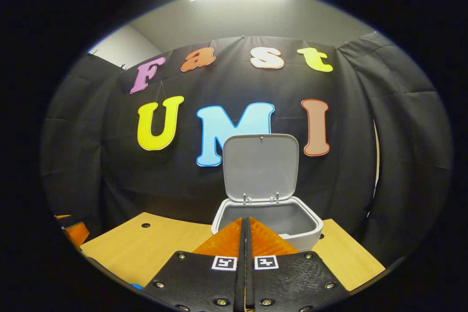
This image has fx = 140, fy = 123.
Question: Teleop here, how wide is the lid at [260, 155] so I can set the jaws? Tell me briefly.
Answer: Measured across, the lid at [260, 155] comes to 7.7 in.

Question: what is distance of the lid at [260, 155] to the camera
Answer in a sentence.
Answer: The lid at [260, 155] has a depth from the camera of 13.4 in.

